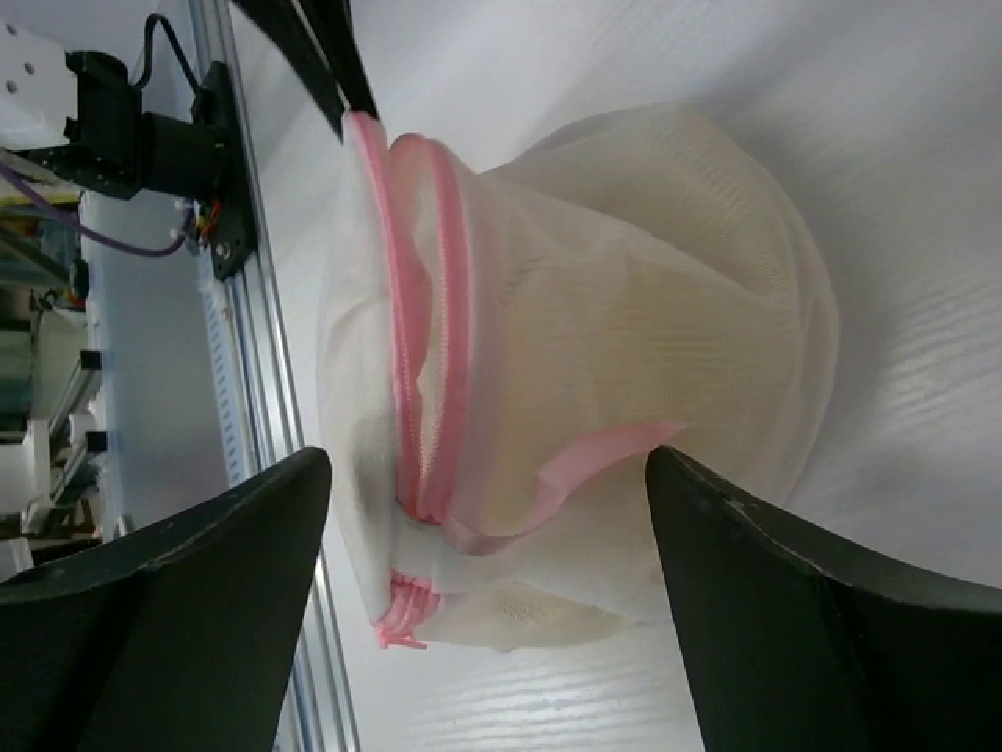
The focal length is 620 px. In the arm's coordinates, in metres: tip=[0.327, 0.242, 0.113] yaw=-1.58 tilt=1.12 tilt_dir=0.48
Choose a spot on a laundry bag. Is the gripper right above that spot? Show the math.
Laundry bag: pixel (572, 309)
Going straight down, the gripper lands at: (485, 464)
Offset right in the image ~ 0.023 m
Offset up in the image ~ 0.036 m
Image right, in the arm's axes = (cos(yaw), sin(yaw)) = (cos(-1.58), sin(-1.58)) = (-0.009, -1.000)
Image up, in the arm's axes = (-sin(yaw), cos(yaw)) = (1.000, -0.009)
Move = offset right * image right + offset up * image up = 0.023 * (-0.009, -1.000) + 0.036 * (1.000, -0.009) = (0.036, -0.023) m
Target = tip + move = (0.327, 0.242) + (0.036, -0.023) = (0.363, 0.219) m
Length of the move = sqrt(0.036**2 + (-0.023)**2) = 0.043 m
Lined up (within 0.02 m)? 0.043 >= 0.02, so no
